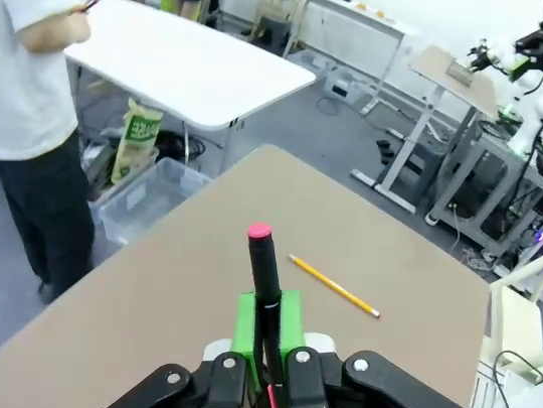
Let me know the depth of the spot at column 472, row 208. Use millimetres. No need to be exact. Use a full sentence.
The depth of the spot at column 472, row 208 is 2221 mm.
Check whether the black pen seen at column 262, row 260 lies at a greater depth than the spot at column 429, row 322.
no
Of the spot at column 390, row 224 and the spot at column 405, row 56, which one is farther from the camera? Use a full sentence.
From the camera's viewpoint, the farther of the spot at column 405, row 56 and the spot at column 390, row 224 is the spot at column 405, row 56.
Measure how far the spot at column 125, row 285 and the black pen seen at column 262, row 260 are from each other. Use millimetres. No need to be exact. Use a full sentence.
The distance from the spot at column 125, row 285 to the black pen seen at column 262, row 260 is 407 mm.
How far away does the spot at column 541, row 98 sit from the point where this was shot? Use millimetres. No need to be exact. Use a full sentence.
The spot at column 541, row 98 is at a depth of 1652 mm.
